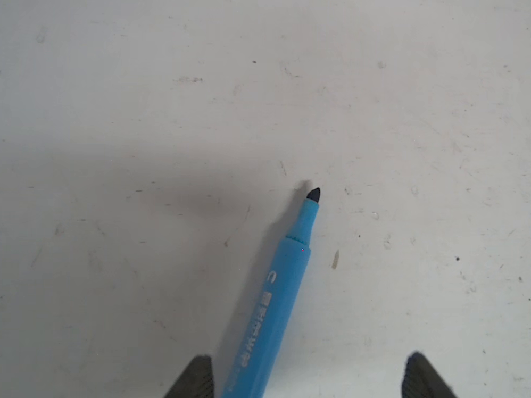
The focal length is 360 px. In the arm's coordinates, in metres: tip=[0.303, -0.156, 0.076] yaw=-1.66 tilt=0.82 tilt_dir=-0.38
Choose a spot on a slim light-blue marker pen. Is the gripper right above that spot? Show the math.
Slim light-blue marker pen: at (268, 322)
Going straight down, the gripper lands at: (269, 342)
Offset right in the picture ≈ -0.001 m
Offset up in the picture ≈ 0.007 m
Picture right, in the arm's axes = (cos(yaw), sin(yaw)) = (cos(-1.66), sin(-1.66)) = (-0.089, -0.996)
Picture up, in the arm's axes = (-sin(yaw), cos(yaw)) = (0.996, -0.089)
Move = offset right × picture right + offset up × picture up = -0.001 × (-0.089, -0.996) + 0.007 × (0.996, -0.089) = (0.007, 0.000) m
Goal = tip + move = (0.303, -0.156) + (0.007, 0.000) = (0.310, -0.156) m
Distance to move = √(0.007² + 0.000²) = 0.007 m
Lined up (within 0.02 m)? 0.007 < 0.02, so yes
